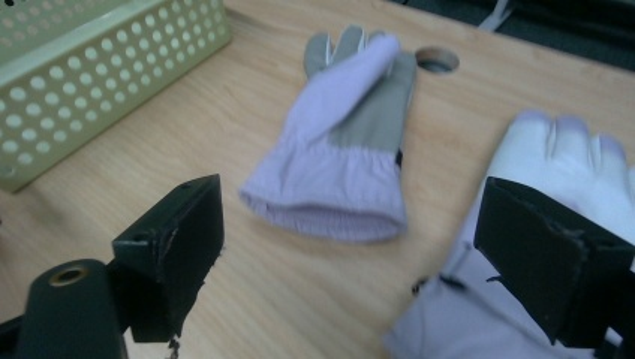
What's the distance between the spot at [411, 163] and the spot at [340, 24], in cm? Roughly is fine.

Roughly 23 centimeters.

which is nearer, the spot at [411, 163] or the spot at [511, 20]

The spot at [411, 163].

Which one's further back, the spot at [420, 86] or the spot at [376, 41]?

The spot at [420, 86].

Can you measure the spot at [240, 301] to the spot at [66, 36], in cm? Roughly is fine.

Roughly 41 centimeters.

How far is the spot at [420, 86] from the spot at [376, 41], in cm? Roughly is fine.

Roughly 7 centimeters.

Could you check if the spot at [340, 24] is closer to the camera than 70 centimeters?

Yes.

